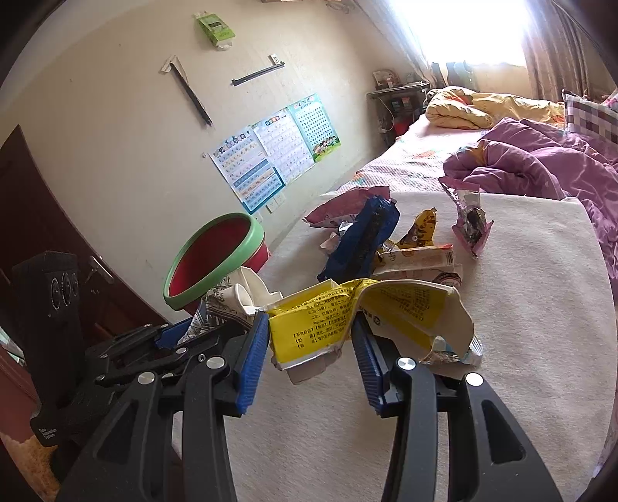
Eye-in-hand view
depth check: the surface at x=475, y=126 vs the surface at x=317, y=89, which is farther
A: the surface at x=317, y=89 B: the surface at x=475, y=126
A
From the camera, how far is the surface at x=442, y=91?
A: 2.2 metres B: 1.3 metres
B
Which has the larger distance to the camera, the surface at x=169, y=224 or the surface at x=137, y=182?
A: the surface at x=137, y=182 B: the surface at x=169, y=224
B
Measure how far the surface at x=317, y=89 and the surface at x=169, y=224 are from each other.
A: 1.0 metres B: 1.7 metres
B
